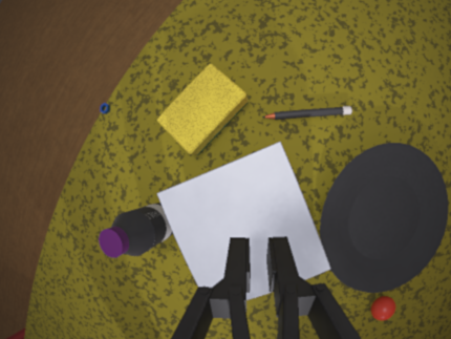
fingers closest to the sponge at (202, 109) or the box at (243, 210): The box
fingers closest to the bottle or the plate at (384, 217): The bottle
fingers closest to the nut or the ball: The ball
fingers closest to the spot at (257, 246) or the pen: The spot at (257, 246)
